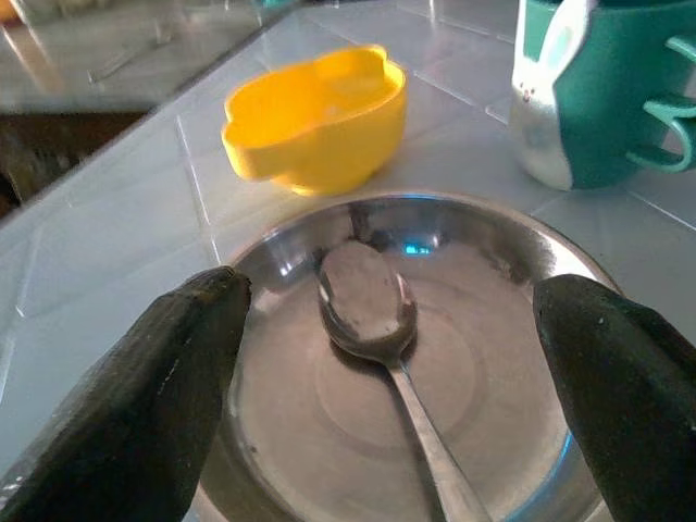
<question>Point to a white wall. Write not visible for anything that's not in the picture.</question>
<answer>not visible</answer>
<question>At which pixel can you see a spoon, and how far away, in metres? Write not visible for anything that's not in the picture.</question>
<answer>(374, 325), 0.181 m</answer>
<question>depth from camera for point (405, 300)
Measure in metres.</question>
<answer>Maybe 0.188 m.</answer>
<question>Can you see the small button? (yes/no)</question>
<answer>no</answer>
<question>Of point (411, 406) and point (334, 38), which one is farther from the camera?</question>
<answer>Point (334, 38), it's more distant.</answer>
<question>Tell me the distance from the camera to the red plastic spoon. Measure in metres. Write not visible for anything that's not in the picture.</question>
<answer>not visible</answer>
